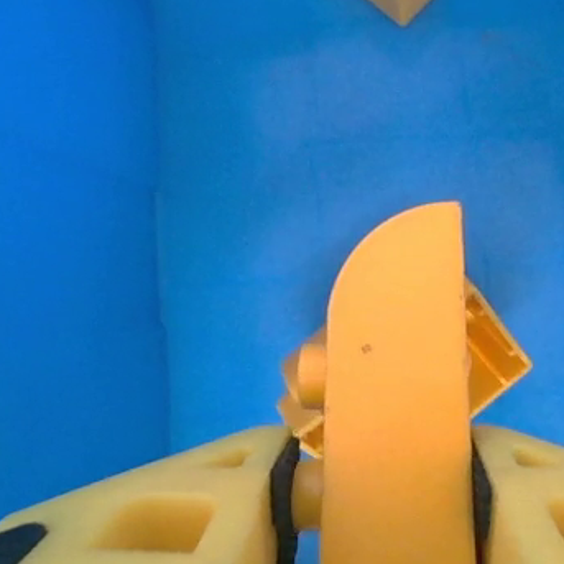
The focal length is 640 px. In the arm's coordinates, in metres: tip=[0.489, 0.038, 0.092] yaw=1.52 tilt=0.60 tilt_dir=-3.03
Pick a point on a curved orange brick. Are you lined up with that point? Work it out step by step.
Curved orange brick: at (398, 383)
Going straight down, the gripper lands at: (382, 455)
Offset right in the image ~ 0.002 m
Offset up in the image ~ 0.011 m
Image right, in the arm's axes = (cos(yaw), sin(yaw)) = (cos(1.52), sin(1.52)) = (0.051, 0.999)
Image up, in the arm's axes = (-sin(yaw), cos(yaw)) = (-0.999, 0.051)
Move = offset right * image right + offset up * image up = 0.002 * (0.051, 0.999) + 0.011 * (-0.999, 0.051) = (-0.011, 0.003) m
Goal = tip + move = (0.489, 0.038) + (-0.011, 0.003) = (0.478, 0.041) m
Distance to move = sqrt((-0.011)**2 + 0.003**2) = 0.011 m
Lined up (within 0.02 m)? 0.011 < 0.02, so yes
